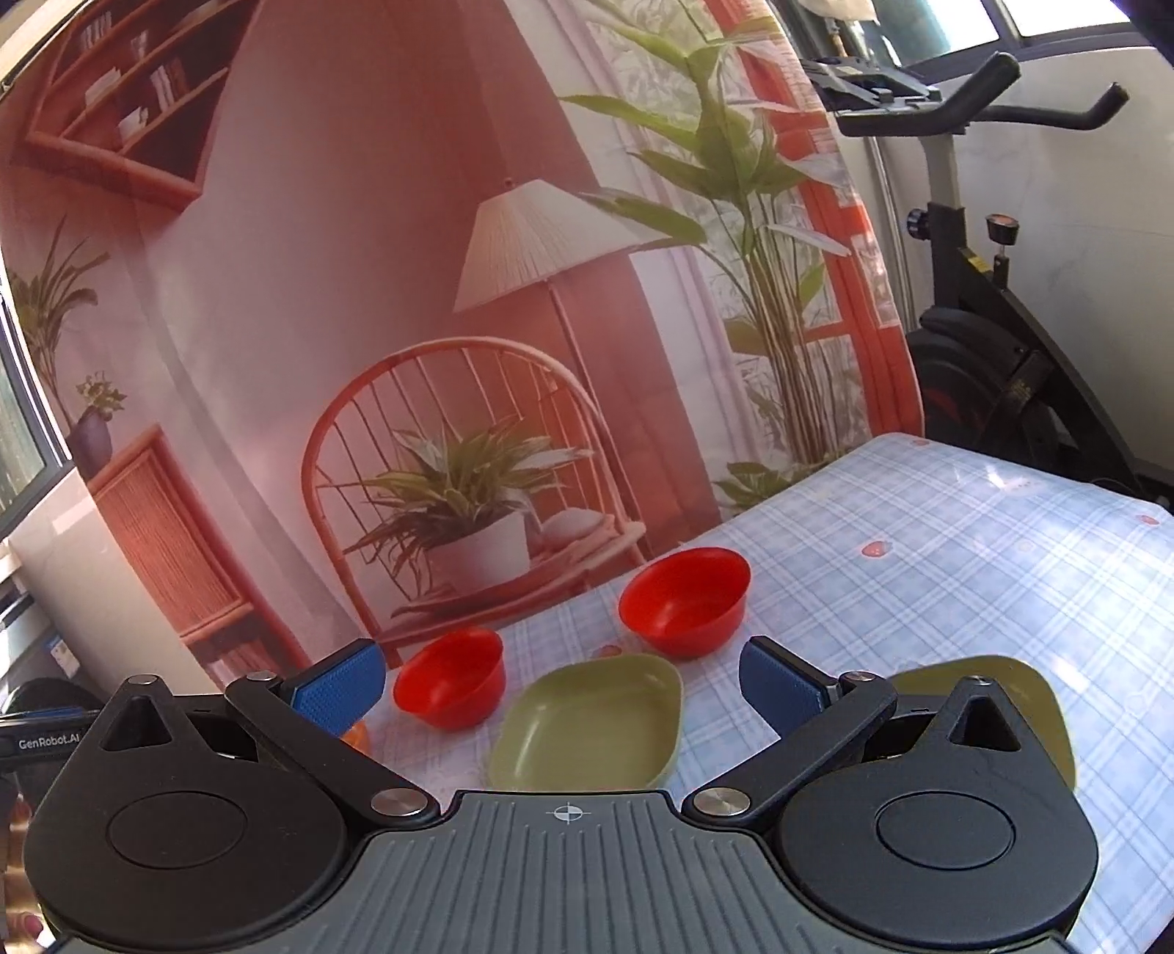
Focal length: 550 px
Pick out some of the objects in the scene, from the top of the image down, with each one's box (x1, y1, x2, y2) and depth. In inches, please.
red bowl: [619, 547, 751, 659]; 19.3 in
red bowl: [393, 627, 506, 731]; 20.6 in
green plate: [488, 654, 683, 793]; 15.6 in

